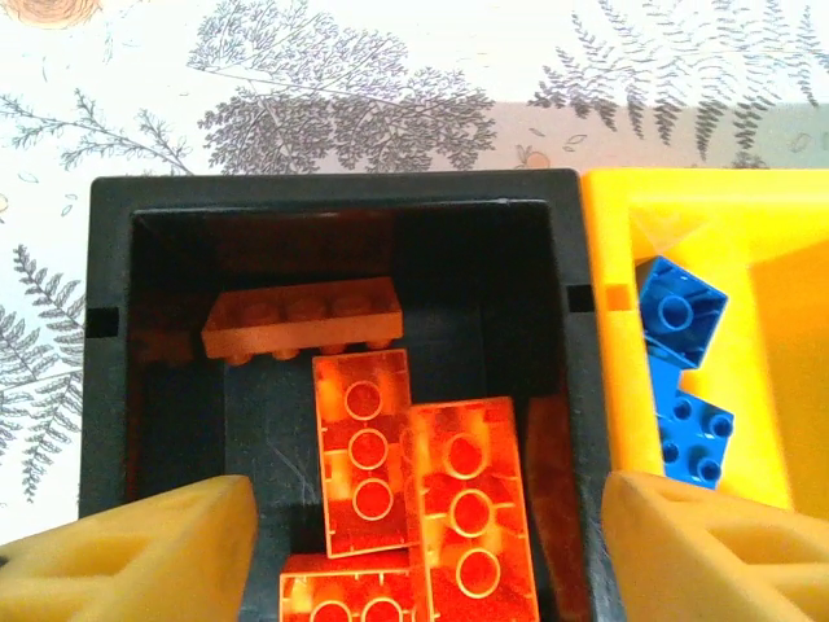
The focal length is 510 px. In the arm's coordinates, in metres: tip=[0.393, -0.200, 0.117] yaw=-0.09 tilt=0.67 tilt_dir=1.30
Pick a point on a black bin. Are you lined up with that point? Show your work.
Black bin: pixel (337, 188)
Where the gripper would land if lowered vertically: (401, 468)
Offset right in the image ≈ -0.018 m
Offset up in the image ≈ 0.070 m
Image right, in the arm's axes = (cos(yaw), sin(yaw)) = (cos(-0.09), sin(-0.09)) = (0.996, -0.090)
Image up, in the arm's axes = (-sin(yaw), cos(yaw)) = (0.090, 0.996)
Move = offset right × image right + offset up × image up = -0.018 × (0.996, -0.090) + 0.070 × (0.090, 0.996) = (-0.012, 0.071) m
New position = tip + move = (0.393, -0.200) + (-0.012, 0.071) = (0.381, -0.129) m
Length of the move = √((-0.012)² + 0.071²) = 0.072 m
Lined up (within 0.02 m)? 0.072 ≥ 0.02, so no
